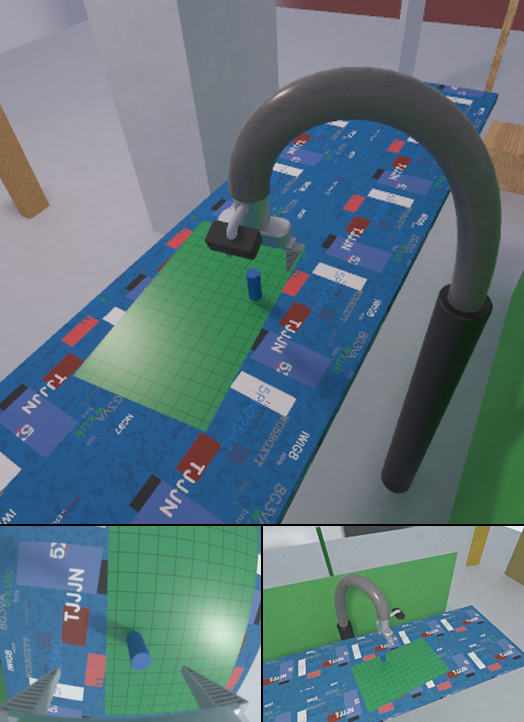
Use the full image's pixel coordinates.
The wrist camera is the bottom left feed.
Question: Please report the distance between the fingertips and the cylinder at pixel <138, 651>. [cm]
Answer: About 6.8 cm.

